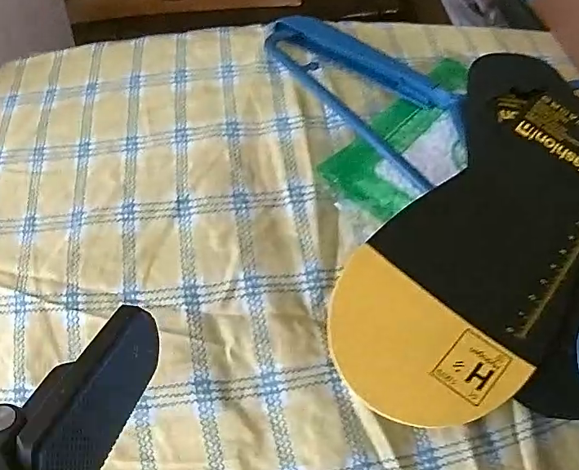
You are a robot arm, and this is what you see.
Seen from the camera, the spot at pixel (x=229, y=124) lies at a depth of 0.28 meters.
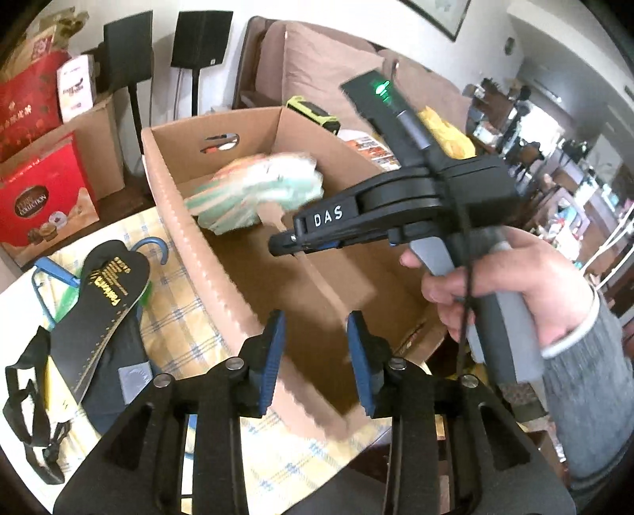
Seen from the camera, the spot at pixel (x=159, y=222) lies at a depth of 0.27 meters.
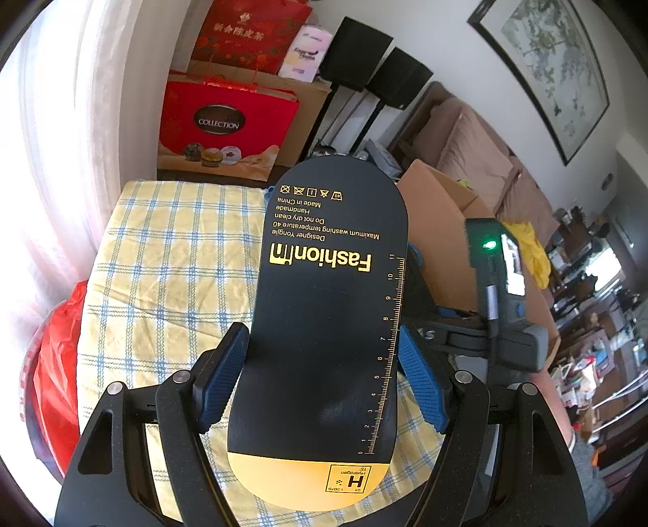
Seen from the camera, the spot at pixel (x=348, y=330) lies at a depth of 0.11 meters.
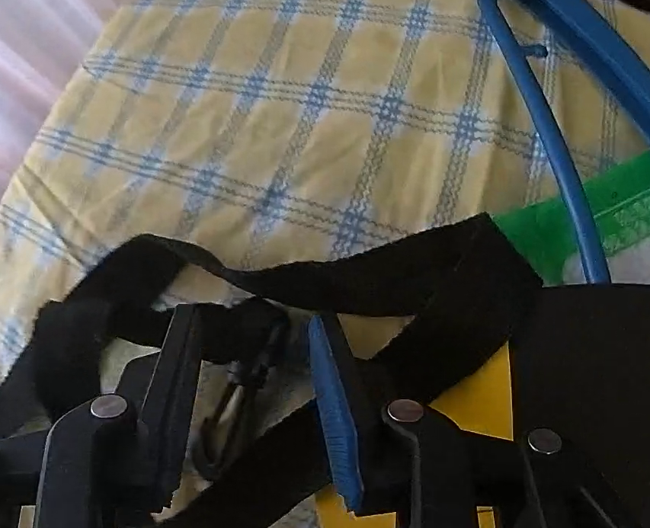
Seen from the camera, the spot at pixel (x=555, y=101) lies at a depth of 0.15 meters.
